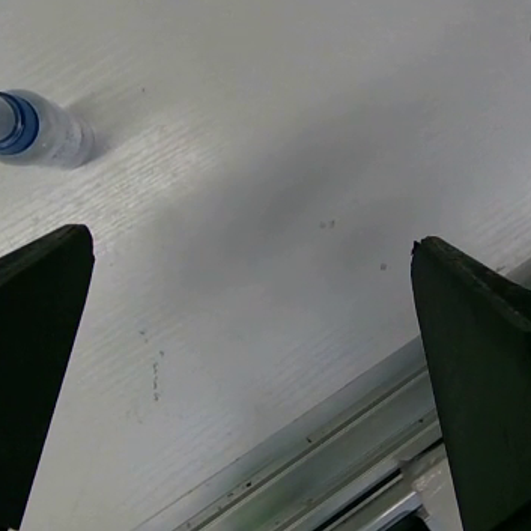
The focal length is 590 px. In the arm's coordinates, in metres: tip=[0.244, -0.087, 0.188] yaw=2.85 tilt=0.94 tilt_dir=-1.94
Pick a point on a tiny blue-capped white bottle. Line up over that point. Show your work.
Tiny blue-capped white bottle: pixel (17, 124)
Going straight down, the gripper lands at: (228, 225)
Gap right in the picture ≈ -0.080 m
Gap up in the picture ≈ 0.039 m
Picture right, in the arm's axes = (cos(yaw), sin(yaw)) = (cos(2.85), sin(2.85)) = (-0.958, 0.287)
Picture up, in the arm's axes = (-sin(yaw), cos(yaw)) = (-0.287, -0.958)
Move = gap right × picture right + gap up × picture up = -0.080 × (-0.958, 0.287) + 0.039 × (-0.287, -0.958) = (0.065, -0.060) m
New position = tip + move = (0.244, -0.087) + (0.065, -0.060) = (0.309, -0.147) m
Distance to move = √(0.065² + (-0.060)²) = 0.088 m
Lined up already (within 0.02 m)? 0.088 ≥ 0.02, so no
